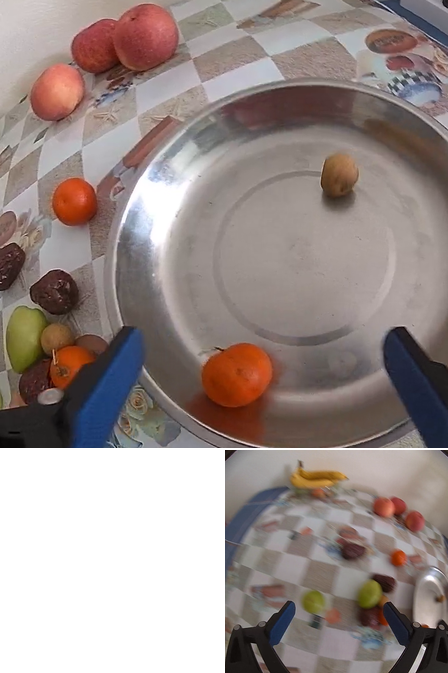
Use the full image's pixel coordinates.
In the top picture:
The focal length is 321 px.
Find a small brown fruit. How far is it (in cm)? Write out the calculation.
Pixel: (339, 182)
Endpoints: (339, 153), (339, 199)
Size in the image = 199 - 153 = 46 px
Real size ≈ 2.9 cm
Distance = focal length * real size / size in the image = 321 * 2.9 / 46 = 20.2 cm
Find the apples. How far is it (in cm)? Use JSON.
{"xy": [145, 36], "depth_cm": 26.4}
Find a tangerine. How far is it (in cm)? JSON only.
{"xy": [236, 374], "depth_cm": 14.4}
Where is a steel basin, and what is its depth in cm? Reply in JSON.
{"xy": [434, 135], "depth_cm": 17.1}
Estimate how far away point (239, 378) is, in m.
0.143
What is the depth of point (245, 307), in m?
0.188
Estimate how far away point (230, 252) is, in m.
0.203
